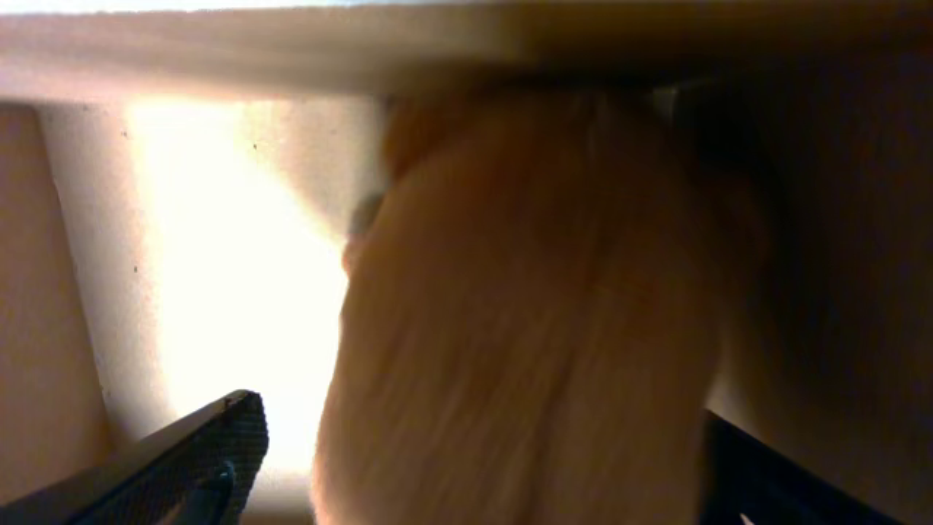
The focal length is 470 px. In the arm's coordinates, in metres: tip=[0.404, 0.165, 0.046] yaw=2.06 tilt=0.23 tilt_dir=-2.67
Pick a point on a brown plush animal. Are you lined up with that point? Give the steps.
Brown plush animal: pixel (551, 271)
Spot straight below the gripper: (462, 338)
Error right in the image ≈ 0.015 m
Error up in the image ≈ 0.036 m
Image right, in the arm's axes = (cos(yaw), sin(yaw)) = (cos(2.06), sin(2.06)) = (-0.470, 0.883)
Image up, in the arm's axes = (-sin(yaw), cos(yaw)) = (-0.883, -0.470)
Move = error right * image right + error up * image up = 0.015 * (-0.470, 0.883) + 0.036 * (-0.883, -0.470) = (-0.039, -0.004) m
Target = tip + move = (0.404, 0.165) + (-0.039, -0.004) = (0.365, 0.161) m
Length of the move = sqrt((-0.039)^2 + (-0.004)^2) = 0.039 m
Lined up (within 0.02 m)? 0.039 >= 0.02, so no
